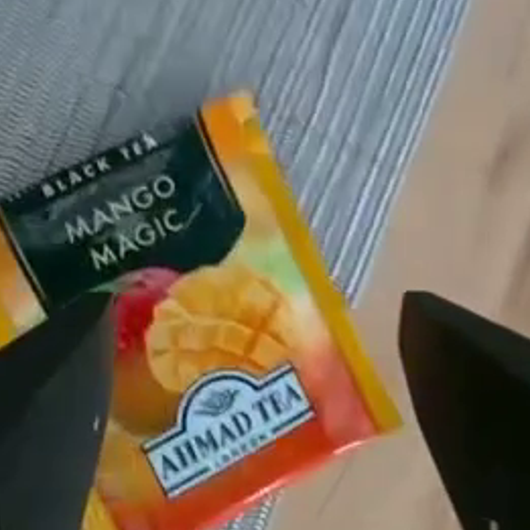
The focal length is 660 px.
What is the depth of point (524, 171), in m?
0.151
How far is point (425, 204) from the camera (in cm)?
14.6
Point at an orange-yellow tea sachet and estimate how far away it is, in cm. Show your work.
Position in the image: (161, 230)
Opposite edges: (89, 162), (249, 504)
Apparent size = √((249 - 89)² + (504 - 162)²) = 378 px
True size ≈ 7.4 cm
Depth = focal length · true size / apparent size = 660 · 7.4 / 378 = 12.9 cm
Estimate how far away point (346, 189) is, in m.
0.143
